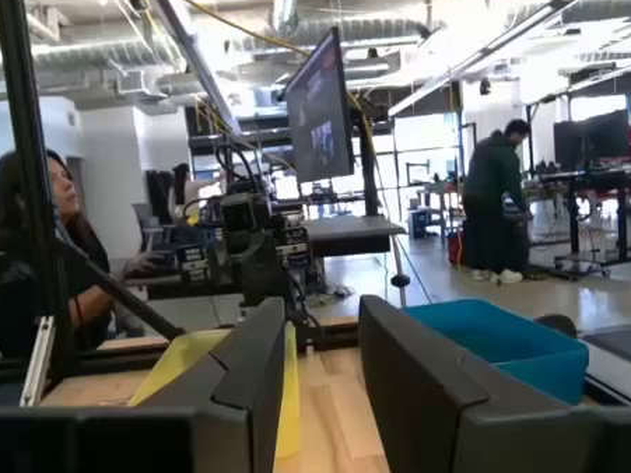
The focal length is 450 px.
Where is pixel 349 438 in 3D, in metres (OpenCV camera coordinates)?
(0.036, 0.222, 0.501)

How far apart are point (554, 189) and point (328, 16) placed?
2.540 m

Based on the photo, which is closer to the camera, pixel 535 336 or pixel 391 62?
pixel 535 336

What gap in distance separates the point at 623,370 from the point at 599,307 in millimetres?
1019

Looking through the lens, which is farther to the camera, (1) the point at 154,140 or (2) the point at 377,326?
(1) the point at 154,140

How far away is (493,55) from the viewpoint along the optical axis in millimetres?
4857

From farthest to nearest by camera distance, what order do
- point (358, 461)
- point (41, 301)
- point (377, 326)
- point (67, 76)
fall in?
1. point (67, 76)
2. point (41, 301)
3. point (358, 461)
4. point (377, 326)

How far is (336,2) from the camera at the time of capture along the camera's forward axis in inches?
150.22

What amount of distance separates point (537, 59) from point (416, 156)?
1.650 meters

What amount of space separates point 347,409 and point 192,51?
11.396 ft

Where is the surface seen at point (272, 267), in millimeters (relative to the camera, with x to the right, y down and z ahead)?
(-58, 42, 597)

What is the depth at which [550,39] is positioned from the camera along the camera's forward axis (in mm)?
4874

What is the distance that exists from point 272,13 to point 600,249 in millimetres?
3577

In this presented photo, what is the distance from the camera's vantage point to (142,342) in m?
0.811

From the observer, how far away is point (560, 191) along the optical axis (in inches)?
166.40

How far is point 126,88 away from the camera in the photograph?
4.425m

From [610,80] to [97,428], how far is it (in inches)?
239.16

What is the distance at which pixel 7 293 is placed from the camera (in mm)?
694

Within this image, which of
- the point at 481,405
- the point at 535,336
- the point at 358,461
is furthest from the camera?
the point at 535,336

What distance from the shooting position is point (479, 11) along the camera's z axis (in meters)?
3.993

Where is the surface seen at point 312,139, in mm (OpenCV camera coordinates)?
(-12, -293, 1374)

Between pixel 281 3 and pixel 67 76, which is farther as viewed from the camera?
pixel 67 76

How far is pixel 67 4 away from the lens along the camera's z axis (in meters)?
3.422
